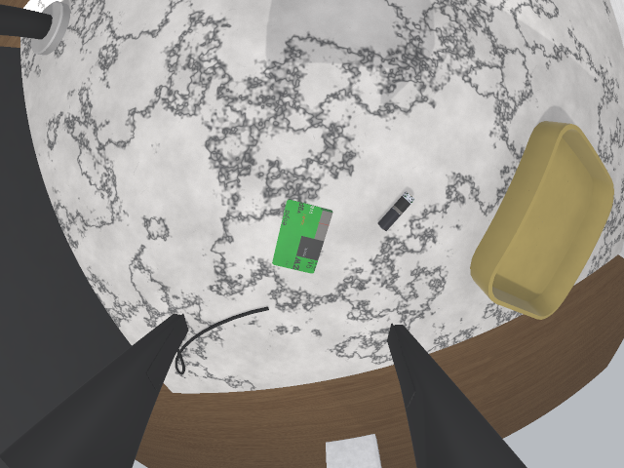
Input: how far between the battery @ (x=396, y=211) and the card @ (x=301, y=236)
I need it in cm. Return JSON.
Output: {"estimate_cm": 11.3}
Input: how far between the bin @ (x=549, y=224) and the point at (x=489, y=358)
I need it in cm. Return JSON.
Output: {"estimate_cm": 181.3}
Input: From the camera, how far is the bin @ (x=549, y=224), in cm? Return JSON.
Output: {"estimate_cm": 30.4}
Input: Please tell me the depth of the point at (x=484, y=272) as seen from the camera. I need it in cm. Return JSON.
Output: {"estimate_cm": 29.5}
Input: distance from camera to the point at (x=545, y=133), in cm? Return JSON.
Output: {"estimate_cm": 23.0}
